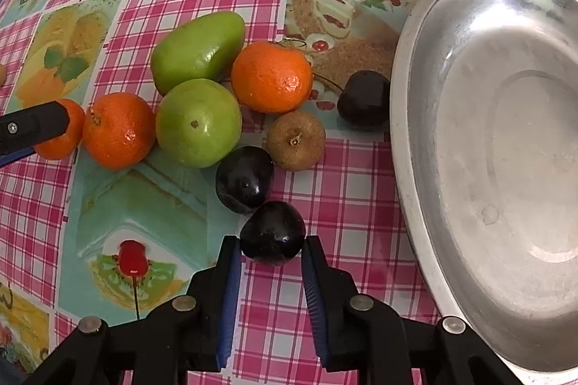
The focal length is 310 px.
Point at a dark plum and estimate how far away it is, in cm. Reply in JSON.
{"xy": [273, 232], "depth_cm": 11.4}
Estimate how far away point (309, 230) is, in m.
0.14
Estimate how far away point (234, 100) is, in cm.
12.6
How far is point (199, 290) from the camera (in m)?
0.09
